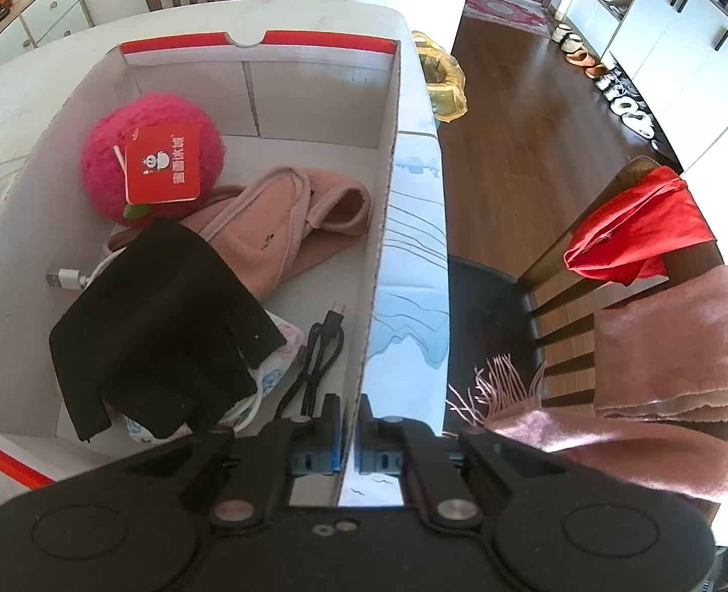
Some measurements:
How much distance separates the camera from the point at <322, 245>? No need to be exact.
The depth is 25 cm.

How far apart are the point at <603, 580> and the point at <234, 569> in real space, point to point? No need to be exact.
I'd say 5 cm.

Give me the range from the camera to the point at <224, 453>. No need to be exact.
8 cm or so.

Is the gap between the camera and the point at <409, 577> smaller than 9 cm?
Yes

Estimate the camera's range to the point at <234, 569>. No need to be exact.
It's roughly 4 cm from the lens.

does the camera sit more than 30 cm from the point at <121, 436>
No

